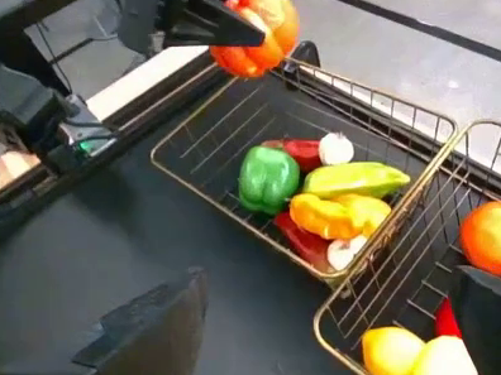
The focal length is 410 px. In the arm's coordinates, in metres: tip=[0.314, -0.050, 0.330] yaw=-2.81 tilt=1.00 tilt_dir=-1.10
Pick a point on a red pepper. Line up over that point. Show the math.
Red pepper: at (308, 244)
Where the gripper would land: below the image
Gap right in the image: about -0.065 m
Gap up in the image: about 0.201 m
Image right, in the arm's axes = (cos(yaw), sin(yaw)) = (cos(-2.81), sin(-2.81)) = (-0.946, -0.326)
Image up, in the arm's axes = (-sin(yaw), cos(yaw)) = (0.326, -0.946)
Move = gap right * image right + gap up * image up = -0.065 * (-0.946, -0.326) + 0.201 * (0.326, -0.946) = (0.127, -0.169) m
Target = tip + move = (0.314, -0.050) + (0.127, -0.169) = (0.441, -0.219) m
Distance to move = sqrt(0.127^2 + (-0.169)^2) = 0.211 m
Lined up before the move (within 0.02 m)? 0.211 >= 0.02, so no
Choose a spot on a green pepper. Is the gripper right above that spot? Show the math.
Green pepper: at (271, 171)
Where the gripper would land: below the image
Gap right in the image: about -0.104 m
Gap up in the image: about 0.292 m
Image right, in the arm's axes = (cos(yaw), sin(yaw)) = (cos(-2.81), sin(-2.81)) = (-0.946, -0.326)
Image up, in the arm's axes = (-sin(yaw), cos(yaw)) = (0.326, -0.946)
Move = gap right * image right + gap up * image up = -0.104 * (-0.946, -0.326) + 0.292 * (0.326, -0.946) = (0.194, -0.242) m
Target = tip + move = (0.314, -0.050) + (0.194, -0.242) = (0.508, -0.292) m
Distance to move = sqrt(0.194^2 + (-0.242)^2) = 0.310 m
Lined up (within 0.02 m)? 0.310 >= 0.02, so no
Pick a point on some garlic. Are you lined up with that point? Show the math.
Garlic: at (335, 148)
Where the gripper would land: below the image
Gap right in the image: about -0.023 m
Gap up in the image: about 0.326 m
Image right, in the arm's axes = (cos(yaw), sin(yaw)) = (cos(-2.81), sin(-2.81)) = (-0.946, -0.326)
Image up, in the arm's axes = (-sin(yaw), cos(yaw)) = (0.326, -0.946)
Move = gap right * image right + gap up * image up = -0.023 * (-0.946, -0.326) + 0.326 * (0.326, -0.946) = (0.128, -0.301) m
Target = tip + move = (0.314, -0.050) + (0.128, -0.301) = (0.442, -0.351) m
Distance to move = sqrt(0.128^2 + (-0.301)^2) = 0.327 m
Lined up (within 0.02 m)? 0.327 >= 0.02, so no
